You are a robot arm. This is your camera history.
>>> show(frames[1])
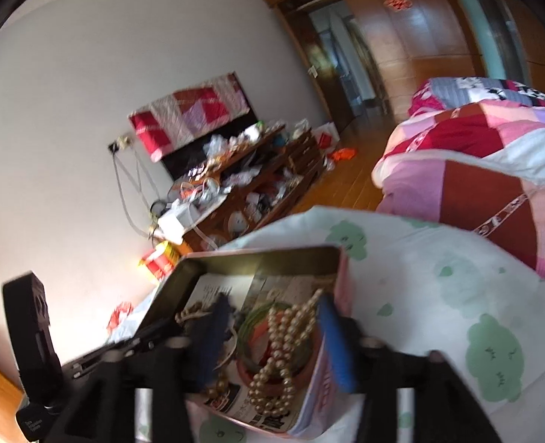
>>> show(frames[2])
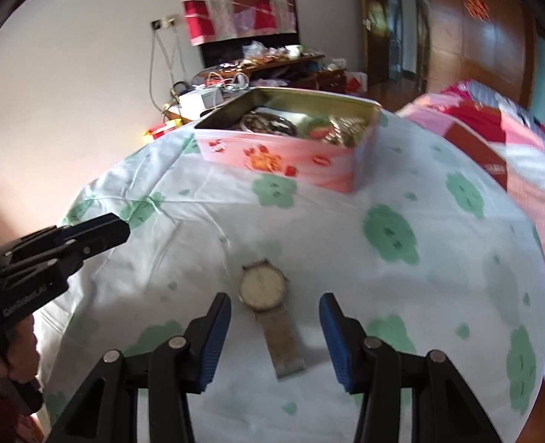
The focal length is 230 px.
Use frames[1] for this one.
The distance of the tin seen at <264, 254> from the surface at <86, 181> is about 142.1 centimetres.
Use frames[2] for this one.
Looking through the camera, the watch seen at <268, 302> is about 13.6 centimetres away.
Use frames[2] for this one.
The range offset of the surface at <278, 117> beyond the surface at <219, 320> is 18.3 centimetres.
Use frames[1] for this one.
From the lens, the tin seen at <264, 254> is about 22.6 centimetres away.
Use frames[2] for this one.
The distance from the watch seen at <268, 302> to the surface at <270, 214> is 8.5 centimetres.
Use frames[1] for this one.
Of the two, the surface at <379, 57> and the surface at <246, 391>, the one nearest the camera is the surface at <246, 391>.
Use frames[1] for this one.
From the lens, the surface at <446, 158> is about 32.9 centimetres away.
